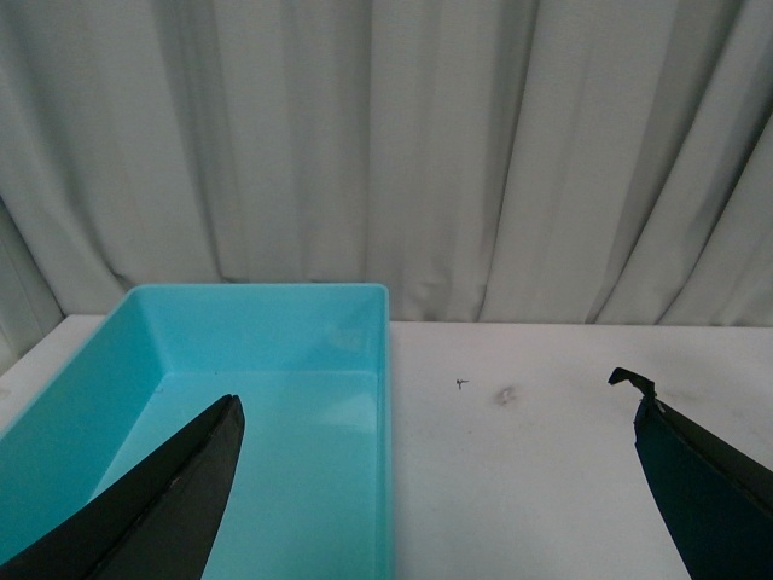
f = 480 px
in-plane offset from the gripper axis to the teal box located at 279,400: left 111 mm, down 248 mm
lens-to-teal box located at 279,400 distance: 463 mm
